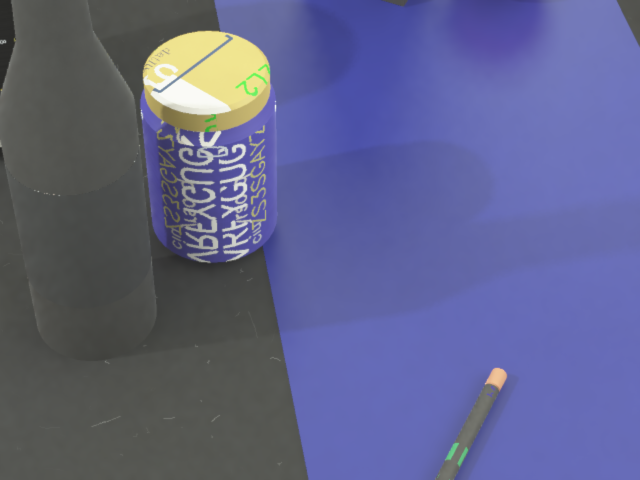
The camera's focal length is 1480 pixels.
The point at (232, 249): more than 110 cm from the lens or not? Return a boolean.
Answer:
false
depth from camera for the jar at (210, 146)
Measure in centimeters.
Answer:
about 69.9 cm
Distance, the point at (0, 63) to the jar at (210, 146)? Measure in centimeters.
Answer:
about 13.8 cm
is the point at (170, 111) nearer to camera compared to the point at (136, 55)
Return a boolean.
Answer:
true
How far back from the lens is the point at (62, 354)? Measure in centimeters.
Answer:
about 72.4 cm
